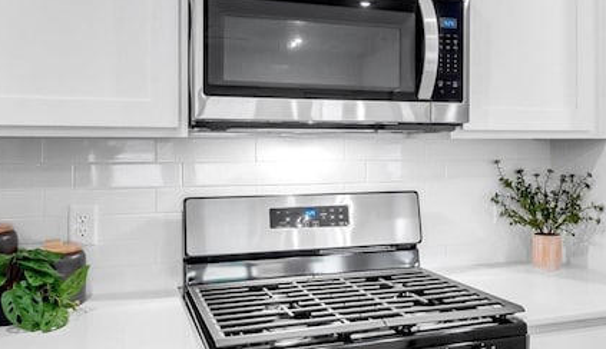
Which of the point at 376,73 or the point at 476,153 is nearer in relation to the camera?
the point at 376,73

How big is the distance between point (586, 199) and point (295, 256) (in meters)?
1.06

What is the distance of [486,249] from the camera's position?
7.17ft

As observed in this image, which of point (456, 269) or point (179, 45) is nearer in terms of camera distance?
point (179, 45)

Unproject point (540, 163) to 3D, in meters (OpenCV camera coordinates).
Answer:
(0.90, -0.04, 2.26)

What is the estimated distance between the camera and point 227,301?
162 cm

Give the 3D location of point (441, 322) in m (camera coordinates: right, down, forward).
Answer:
(0.33, 0.35, 1.43)

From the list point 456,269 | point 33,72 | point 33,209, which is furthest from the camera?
point 456,269

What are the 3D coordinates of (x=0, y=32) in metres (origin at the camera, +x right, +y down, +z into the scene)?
(-0.69, -0.33, 1.42)

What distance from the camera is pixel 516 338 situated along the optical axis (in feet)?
4.85

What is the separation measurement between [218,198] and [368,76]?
59cm

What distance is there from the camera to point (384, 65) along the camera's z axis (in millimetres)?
1629

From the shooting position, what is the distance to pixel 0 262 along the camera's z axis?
1.47m

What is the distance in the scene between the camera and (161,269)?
1844mm

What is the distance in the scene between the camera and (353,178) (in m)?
2.02

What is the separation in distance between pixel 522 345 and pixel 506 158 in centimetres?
89

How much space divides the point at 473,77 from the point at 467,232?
63 centimetres

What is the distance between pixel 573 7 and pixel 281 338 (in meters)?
1.41

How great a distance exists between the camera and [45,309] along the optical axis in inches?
57.4

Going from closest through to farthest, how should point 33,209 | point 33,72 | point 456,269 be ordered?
point 33,72
point 33,209
point 456,269

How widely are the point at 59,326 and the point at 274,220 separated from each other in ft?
2.21

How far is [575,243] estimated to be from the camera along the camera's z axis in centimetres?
217

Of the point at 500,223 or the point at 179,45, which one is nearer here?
the point at 179,45
